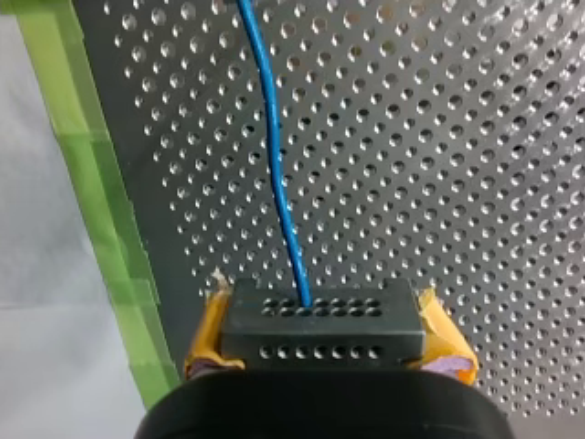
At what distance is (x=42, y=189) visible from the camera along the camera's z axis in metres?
0.433

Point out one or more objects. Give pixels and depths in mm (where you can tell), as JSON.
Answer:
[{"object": "black perforated connector", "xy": [324, 322], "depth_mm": 112}, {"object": "blue cable", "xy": [275, 138]}]

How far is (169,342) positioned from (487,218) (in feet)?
0.952

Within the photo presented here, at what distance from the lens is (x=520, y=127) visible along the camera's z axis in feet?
1.198

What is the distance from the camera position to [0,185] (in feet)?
1.438

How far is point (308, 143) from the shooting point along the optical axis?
38.6 cm

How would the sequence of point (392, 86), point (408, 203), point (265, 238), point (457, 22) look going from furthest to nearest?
point (265, 238)
point (408, 203)
point (392, 86)
point (457, 22)

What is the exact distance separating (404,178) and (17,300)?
0.357 metres

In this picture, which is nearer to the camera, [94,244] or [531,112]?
[531,112]

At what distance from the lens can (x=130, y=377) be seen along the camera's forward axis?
520mm

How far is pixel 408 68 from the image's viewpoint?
35.3cm

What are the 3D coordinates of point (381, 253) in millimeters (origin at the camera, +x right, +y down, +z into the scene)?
(68, 26, 422)

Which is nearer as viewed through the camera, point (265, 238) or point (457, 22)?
point (457, 22)

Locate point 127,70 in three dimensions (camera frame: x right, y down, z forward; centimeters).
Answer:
(-11.0, -9.9, 37.6)

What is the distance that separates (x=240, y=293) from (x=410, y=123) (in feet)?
0.911

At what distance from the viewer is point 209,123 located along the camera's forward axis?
1.268ft

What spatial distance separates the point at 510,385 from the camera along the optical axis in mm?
470

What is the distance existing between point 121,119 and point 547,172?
0.300m
